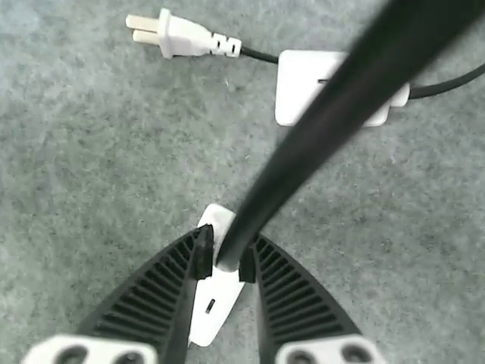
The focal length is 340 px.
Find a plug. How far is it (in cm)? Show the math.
Position in the image: (179, 37)
Opposite edges: (174, 55), (189, 21)
Size in the image = sqrt((189 - 174)^2 + (55 - 21)^2) = 37 px
True size ≈ 1.8 cm
Distance from the camera = focal length * true size / size in the image = 340 * 1.8 / 37 = 16.5 cm
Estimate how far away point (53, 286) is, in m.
0.172
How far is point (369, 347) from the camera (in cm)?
7.6
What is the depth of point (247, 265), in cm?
11.8
